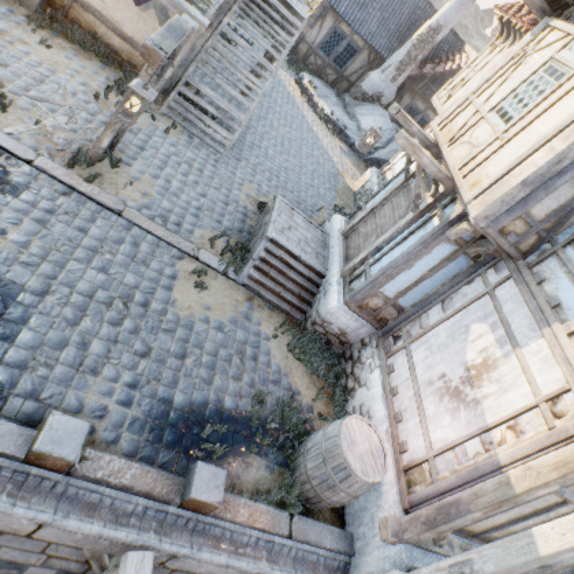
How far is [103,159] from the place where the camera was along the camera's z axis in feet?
25.3

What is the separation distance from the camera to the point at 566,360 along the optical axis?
535cm

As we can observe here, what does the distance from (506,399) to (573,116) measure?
4015 millimetres

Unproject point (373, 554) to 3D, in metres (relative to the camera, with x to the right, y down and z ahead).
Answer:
(1.22, 3.54, 6.37)

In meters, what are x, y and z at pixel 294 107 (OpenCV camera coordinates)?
(0.31, -6.94, 16.04)

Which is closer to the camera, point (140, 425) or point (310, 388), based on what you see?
point (140, 425)

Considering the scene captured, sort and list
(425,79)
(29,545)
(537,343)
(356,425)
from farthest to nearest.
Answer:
(425,79), (356,425), (537,343), (29,545)

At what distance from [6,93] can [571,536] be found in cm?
976

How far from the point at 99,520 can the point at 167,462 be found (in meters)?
0.94

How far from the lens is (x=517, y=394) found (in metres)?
5.78

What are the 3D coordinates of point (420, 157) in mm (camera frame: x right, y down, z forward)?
(2267, -2205, 6992)

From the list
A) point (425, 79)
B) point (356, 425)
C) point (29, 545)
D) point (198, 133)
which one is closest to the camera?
point (29, 545)

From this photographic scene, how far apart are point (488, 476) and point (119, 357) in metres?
4.95

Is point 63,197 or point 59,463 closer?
point 59,463

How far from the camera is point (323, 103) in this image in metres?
17.9

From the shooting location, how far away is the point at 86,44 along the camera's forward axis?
364 inches

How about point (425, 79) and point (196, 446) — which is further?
point (425, 79)

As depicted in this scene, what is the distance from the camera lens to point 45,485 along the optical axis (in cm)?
488

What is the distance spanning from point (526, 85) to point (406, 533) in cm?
723

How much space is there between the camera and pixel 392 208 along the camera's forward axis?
8.83 meters

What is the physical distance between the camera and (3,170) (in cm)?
650

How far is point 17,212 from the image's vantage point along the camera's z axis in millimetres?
6285

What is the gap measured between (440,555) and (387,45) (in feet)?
64.4
